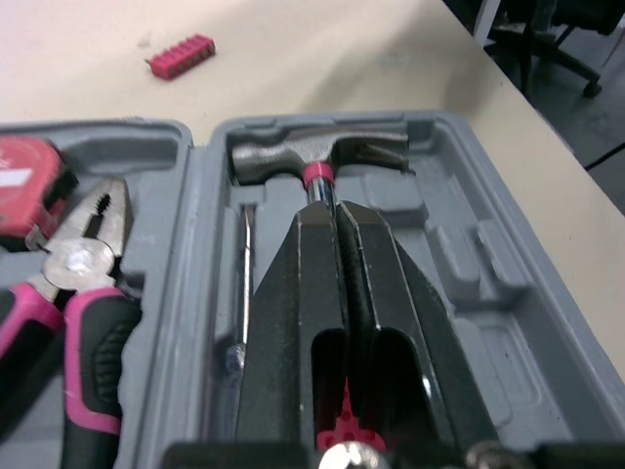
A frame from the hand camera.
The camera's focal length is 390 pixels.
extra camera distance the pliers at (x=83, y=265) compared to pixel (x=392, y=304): 6.6 centimetres
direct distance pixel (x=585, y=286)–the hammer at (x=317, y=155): 12.2 centimetres
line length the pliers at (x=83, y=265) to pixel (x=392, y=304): 11.1 centimetres
